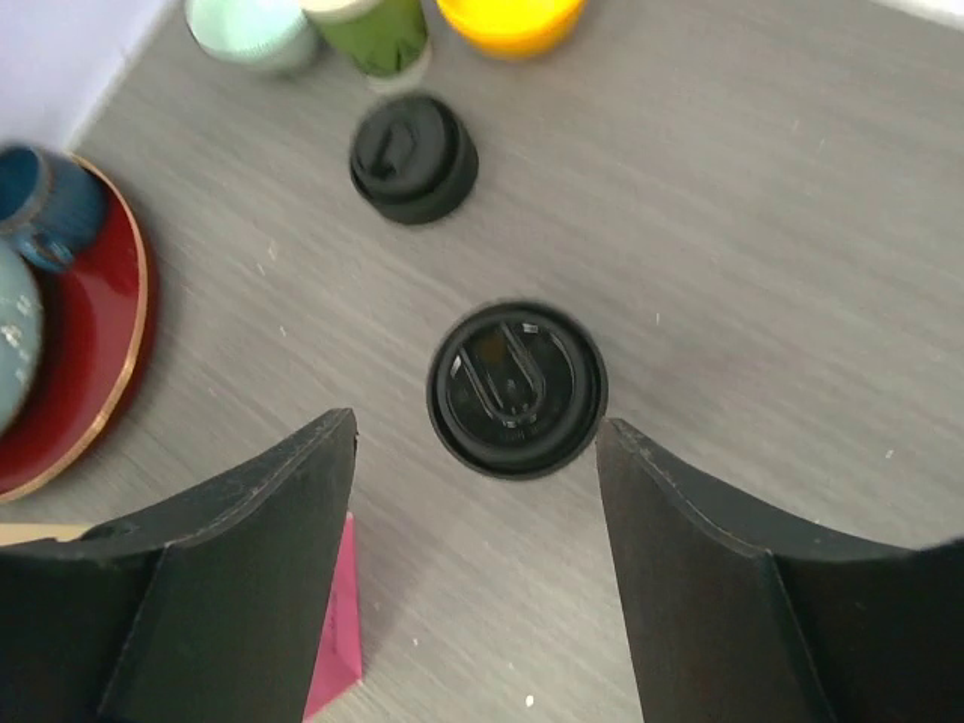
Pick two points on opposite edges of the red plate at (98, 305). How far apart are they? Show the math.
Real size ≈ 23.0 cm
Edges: (56, 475), (120, 196)
Size in pixels = √((120 − 56)² + (475 − 196)²) = 286 px
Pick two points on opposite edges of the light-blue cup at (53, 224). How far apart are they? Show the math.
Real size ≈ 9.2 cm
Edges: (53, 154), (53, 271)
Size in pixels = 271 − 154 = 117 px
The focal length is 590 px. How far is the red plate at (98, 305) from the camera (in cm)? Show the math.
Distance = focal length × real size / size in pixels = 590 × 23.0 / 286 = 47.4 cm
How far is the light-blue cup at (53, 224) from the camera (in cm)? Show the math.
Distance = focal length × real size / size in pixels = 590 × 9.2 / 117 = 46.4 cm
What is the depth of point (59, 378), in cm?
47.8
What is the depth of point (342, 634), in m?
0.39
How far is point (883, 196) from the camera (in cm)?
36.6
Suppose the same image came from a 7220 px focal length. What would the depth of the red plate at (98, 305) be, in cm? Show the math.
Distance = focal length × real size / size in pixels = 7220 × 23.0 / 286 = 580.6 cm
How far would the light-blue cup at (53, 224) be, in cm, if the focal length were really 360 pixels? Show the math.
Distance = focal length × real size / size in pixels = 360 × 9.2 / 117 = 28.3 cm
